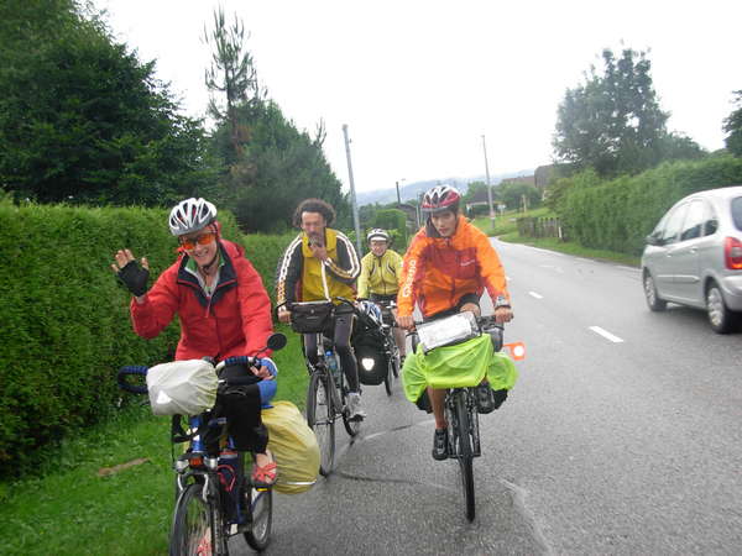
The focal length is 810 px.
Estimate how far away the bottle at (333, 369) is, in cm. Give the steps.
Opposite edges: (330, 350), (337, 383)
True span ~ 23.3 cm
Span in the image = sqrt((337 - 330)**2 + (383 - 350)**2) = 34 px
Distance from the camera = focal length * true span / span in the image = 810 * 23.3 / 34 = 555.1 cm
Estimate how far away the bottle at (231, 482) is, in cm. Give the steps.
Opposite edges: (228, 447), (233, 524)
True span ~ 31.6 cm
Span in the image = sqrt((233 - 228)**2 + (524 - 447)**2) = 77 px
Distance from the camera = focal length * true span / span in the image = 810 * 31.6 / 77 = 332.4 cm
